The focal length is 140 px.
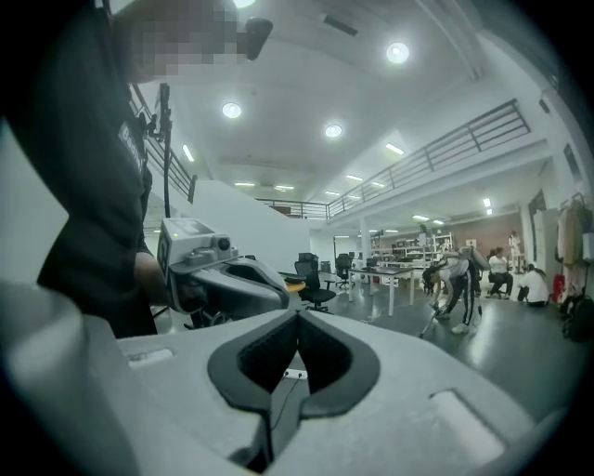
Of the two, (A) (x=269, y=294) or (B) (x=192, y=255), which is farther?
(B) (x=192, y=255)

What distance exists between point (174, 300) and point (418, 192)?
4074 millimetres

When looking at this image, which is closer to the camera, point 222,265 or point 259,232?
point 222,265

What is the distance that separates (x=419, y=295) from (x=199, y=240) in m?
3.915

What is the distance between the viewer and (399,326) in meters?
1.524

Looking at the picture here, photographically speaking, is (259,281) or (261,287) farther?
(259,281)

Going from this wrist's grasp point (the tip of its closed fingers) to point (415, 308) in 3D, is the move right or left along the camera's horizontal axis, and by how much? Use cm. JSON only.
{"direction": "right", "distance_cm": 212.4}

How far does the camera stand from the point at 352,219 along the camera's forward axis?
530.0 centimetres

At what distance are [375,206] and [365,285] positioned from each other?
8.304ft

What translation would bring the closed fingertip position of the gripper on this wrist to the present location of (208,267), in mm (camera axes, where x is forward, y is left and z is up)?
(49, 107, 17)

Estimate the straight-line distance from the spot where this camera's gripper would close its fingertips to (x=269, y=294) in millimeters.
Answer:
28

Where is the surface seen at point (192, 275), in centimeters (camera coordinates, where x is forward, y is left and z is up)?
(13.4, 12.1, -4.2)

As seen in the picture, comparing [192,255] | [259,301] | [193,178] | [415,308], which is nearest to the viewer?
[259,301]

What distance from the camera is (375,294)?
3135mm

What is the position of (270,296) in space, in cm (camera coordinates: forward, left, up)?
(12.3, 2.6, -5.4)

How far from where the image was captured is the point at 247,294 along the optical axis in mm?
123

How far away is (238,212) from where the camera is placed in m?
4.202

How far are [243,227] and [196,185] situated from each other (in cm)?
228.5

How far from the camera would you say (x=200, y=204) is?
12.886 feet

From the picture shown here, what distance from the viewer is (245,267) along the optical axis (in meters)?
0.187

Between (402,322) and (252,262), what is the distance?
248.2 cm

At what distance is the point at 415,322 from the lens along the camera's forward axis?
59.76 inches

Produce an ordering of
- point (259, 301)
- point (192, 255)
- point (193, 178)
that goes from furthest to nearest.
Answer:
point (193, 178)
point (192, 255)
point (259, 301)

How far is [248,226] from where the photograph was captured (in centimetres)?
423.5

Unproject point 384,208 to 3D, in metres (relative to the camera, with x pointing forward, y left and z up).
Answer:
(3.756, -2.572, 0.890)

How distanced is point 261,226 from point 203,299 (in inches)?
174.04
